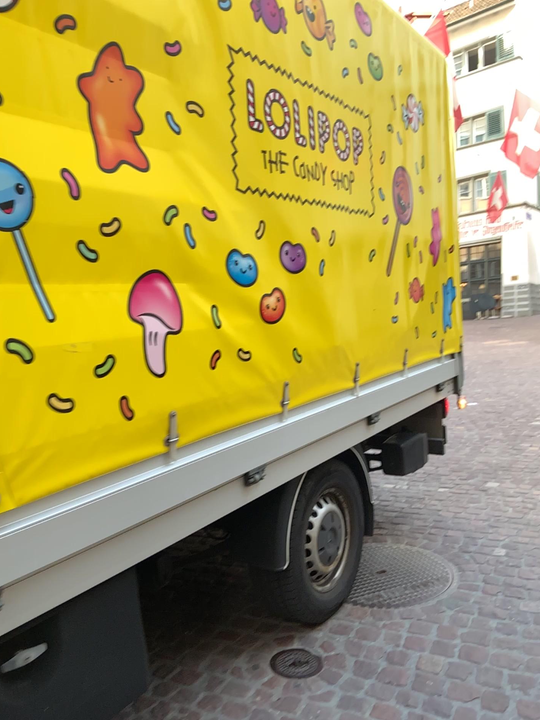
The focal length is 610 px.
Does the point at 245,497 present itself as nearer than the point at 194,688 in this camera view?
Yes

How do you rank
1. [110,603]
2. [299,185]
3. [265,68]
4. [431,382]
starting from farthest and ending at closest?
[431,382]
[299,185]
[265,68]
[110,603]

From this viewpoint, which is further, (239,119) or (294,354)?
(294,354)

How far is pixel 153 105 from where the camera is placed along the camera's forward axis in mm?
1648

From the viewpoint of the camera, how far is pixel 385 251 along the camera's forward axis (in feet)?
9.59

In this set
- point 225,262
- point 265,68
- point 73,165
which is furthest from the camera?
point 265,68

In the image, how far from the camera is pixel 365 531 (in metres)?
3.06

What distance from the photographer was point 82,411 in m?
1.42

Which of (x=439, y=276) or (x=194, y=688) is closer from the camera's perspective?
(x=194, y=688)

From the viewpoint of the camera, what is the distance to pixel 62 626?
1.46m

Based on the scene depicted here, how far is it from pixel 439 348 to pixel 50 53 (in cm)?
287

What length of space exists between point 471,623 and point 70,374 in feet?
6.51

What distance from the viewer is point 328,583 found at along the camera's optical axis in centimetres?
258

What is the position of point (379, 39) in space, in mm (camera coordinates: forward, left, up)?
(2876, -517, 1509)

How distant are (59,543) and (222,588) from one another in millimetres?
1708

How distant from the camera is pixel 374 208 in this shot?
2.81m

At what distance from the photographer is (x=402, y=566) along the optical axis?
3.08 meters

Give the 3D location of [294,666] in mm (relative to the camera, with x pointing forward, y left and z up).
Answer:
(2297, -90, -1146)

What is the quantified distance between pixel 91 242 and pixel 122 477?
1.92 feet

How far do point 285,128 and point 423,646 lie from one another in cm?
201

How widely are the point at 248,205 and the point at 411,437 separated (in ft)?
6.62

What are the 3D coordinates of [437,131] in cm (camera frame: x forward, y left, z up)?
(355, -97, 133)

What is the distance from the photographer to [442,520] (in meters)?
3.66
